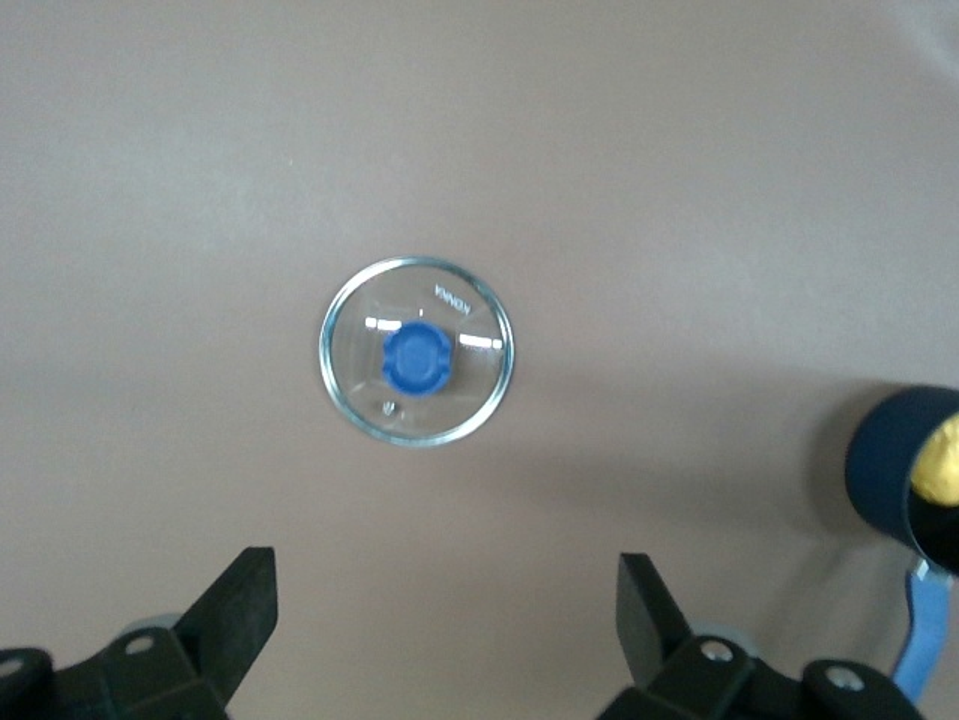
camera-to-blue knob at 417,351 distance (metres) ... 0.469
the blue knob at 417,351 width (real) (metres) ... 0.053
